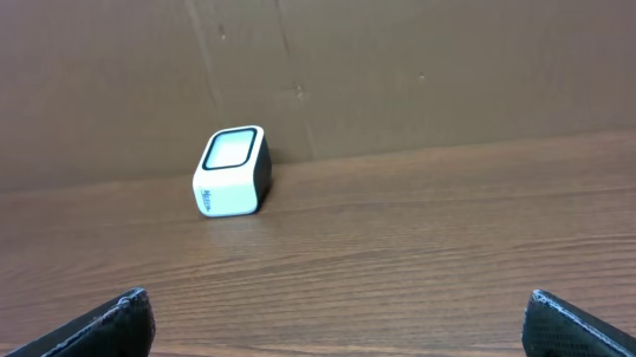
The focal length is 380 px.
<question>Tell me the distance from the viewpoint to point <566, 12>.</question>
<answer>I'd say 19.2 inches.</answer>
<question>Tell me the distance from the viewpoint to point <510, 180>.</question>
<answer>I'd say 18.9 inches.</answer>
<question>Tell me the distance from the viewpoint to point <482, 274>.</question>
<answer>I'd say 13.6 inches.</answer>
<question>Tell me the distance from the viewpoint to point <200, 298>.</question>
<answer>I'd say 15.8 inches.</answer>
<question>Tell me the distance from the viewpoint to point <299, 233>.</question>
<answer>I'd say 18.5 inches.</answer>
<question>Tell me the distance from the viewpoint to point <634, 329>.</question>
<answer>I'd say 10.6 inches.</answer>
